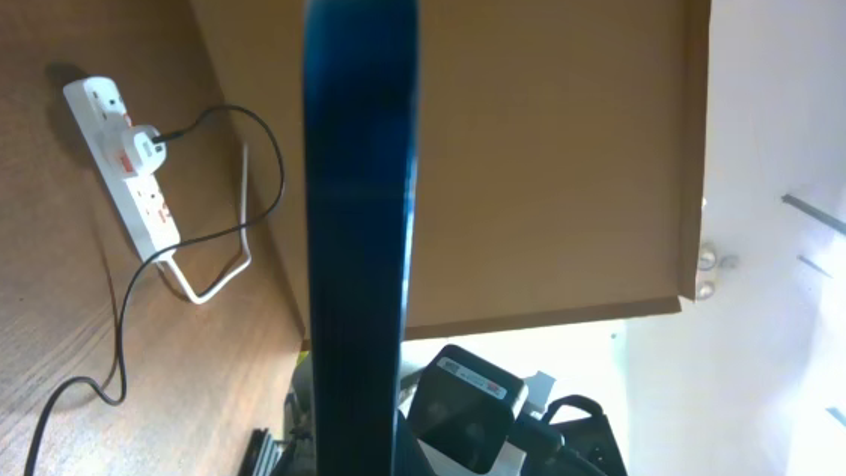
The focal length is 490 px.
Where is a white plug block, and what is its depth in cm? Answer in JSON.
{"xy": [128, 155], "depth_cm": 49.8}
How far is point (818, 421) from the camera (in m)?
2.898
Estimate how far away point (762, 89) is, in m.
2.256
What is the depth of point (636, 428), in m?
3.053
